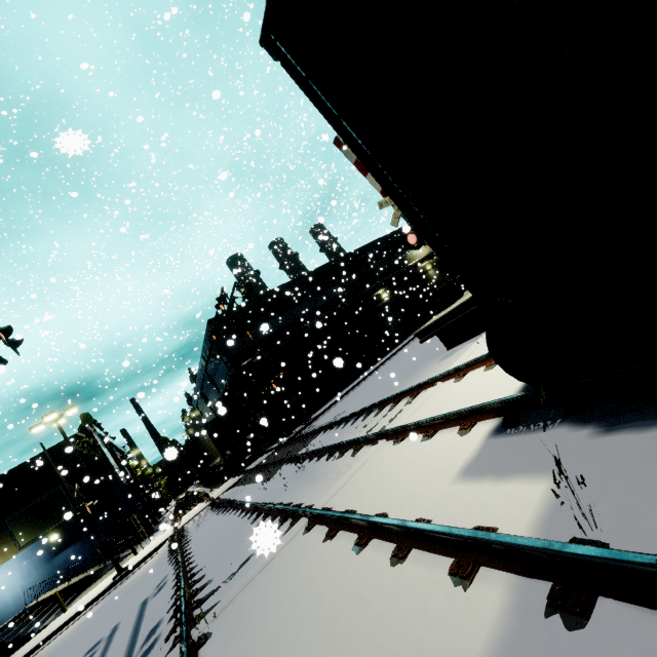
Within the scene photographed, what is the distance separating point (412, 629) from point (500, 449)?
1.89 meters

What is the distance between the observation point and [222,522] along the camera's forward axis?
11070mm

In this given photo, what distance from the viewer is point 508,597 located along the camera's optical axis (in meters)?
1.91

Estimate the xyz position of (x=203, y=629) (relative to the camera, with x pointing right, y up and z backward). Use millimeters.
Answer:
(-1603, -3873, -4223)

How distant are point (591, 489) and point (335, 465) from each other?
19.9 feet

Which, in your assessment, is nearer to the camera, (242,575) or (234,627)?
(234,627)

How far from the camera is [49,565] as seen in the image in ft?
82.1

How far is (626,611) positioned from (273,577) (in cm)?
396

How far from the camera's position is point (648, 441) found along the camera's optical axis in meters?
2.23

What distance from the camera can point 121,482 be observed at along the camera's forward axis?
28.3 meters

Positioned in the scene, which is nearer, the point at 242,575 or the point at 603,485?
the point at 603,485

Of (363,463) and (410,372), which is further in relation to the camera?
(410,372)

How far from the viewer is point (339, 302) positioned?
32.0 m

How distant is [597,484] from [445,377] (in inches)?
208

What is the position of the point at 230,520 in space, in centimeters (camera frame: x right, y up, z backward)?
(-304, -597, -1019)

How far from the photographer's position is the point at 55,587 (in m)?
24.6

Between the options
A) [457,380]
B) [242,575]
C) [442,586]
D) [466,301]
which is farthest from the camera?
[457,380]

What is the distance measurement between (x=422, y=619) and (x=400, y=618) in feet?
0.68

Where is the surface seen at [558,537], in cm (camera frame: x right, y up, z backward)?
(144, -130, -205)

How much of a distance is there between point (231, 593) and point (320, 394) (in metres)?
23.0

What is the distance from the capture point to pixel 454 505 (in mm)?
3062

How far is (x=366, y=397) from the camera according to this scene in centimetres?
1584

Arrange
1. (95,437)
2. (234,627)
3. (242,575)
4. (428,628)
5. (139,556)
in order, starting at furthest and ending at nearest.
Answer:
1. (95,437)
2. (139,556)
3. (242,575)
4. (234,627)
5. (428,628)
